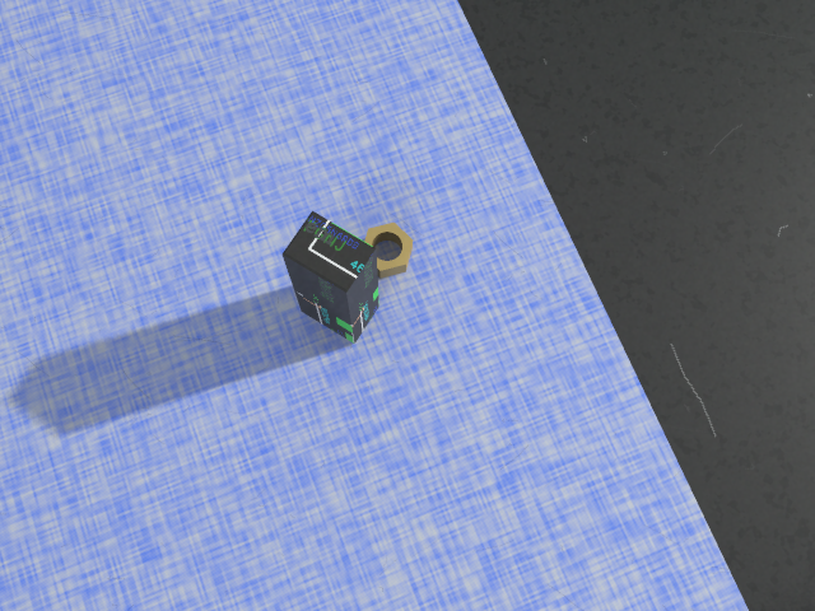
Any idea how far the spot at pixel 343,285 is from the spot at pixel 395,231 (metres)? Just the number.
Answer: 0.078
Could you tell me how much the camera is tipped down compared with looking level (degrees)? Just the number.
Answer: 74
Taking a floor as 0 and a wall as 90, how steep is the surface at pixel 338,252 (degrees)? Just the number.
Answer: 0
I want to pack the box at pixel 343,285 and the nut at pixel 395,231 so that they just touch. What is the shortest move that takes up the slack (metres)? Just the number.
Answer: 0.011
